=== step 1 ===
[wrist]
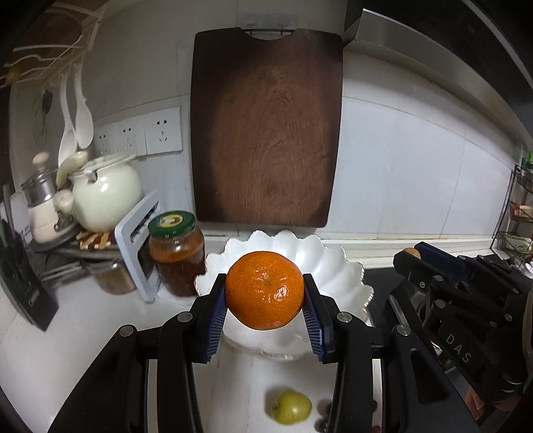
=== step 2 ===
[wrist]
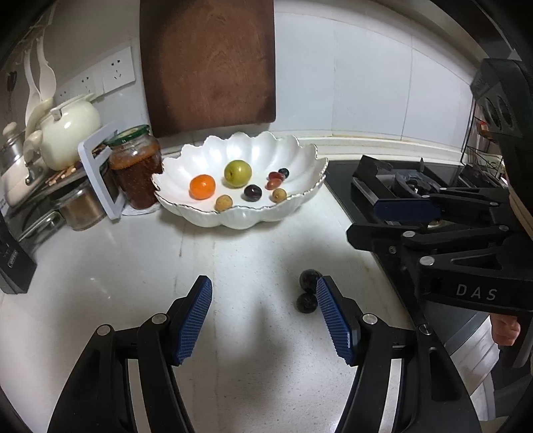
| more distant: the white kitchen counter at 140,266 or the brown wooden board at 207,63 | The brown wooden board. |
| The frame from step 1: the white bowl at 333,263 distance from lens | 39.0 cm. |
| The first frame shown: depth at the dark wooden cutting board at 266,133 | 32.9 cm. |
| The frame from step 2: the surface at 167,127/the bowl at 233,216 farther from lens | The surface at 167,127. |
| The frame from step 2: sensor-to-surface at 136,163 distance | 28.1 cm. |
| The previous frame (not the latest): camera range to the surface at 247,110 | 31.0 cm. |
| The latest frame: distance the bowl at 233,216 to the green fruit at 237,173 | 13.6 cm. |
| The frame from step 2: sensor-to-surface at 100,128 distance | 26.6 cm. |
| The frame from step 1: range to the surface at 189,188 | 41.2 cm. |
